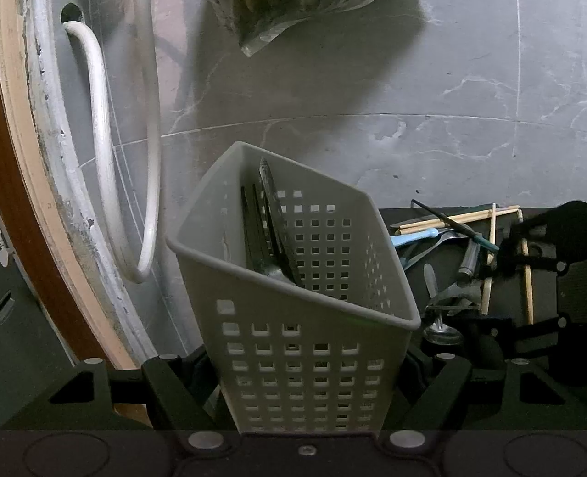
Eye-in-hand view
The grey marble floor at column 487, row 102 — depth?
Approximately 399 millimetres.
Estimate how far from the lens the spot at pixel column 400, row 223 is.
Approximately 444 millimetres.
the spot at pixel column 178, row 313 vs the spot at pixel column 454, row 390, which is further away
The spot at pixel column 178, row 313.
